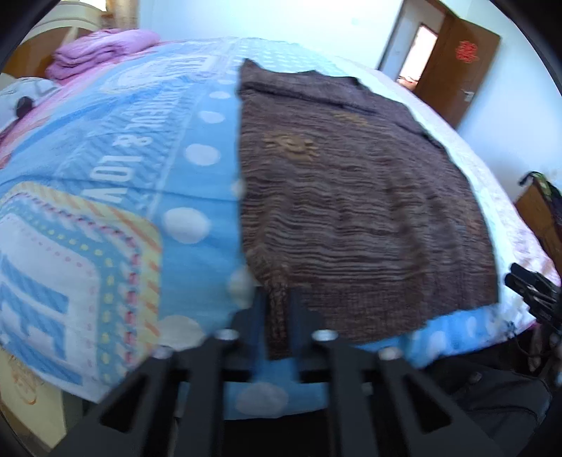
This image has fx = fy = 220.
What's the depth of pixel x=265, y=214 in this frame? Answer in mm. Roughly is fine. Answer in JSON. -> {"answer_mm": 138}
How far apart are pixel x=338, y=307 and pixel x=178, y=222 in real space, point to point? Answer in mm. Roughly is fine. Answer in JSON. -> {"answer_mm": 113}
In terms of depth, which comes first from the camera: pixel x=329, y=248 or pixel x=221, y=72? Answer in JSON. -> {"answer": "pixel x=329, y=248"}
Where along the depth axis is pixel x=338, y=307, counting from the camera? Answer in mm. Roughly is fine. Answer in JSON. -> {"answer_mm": 123}
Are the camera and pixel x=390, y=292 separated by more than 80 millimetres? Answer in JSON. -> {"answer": true}
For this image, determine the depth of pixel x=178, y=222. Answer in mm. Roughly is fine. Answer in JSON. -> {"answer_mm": 126}
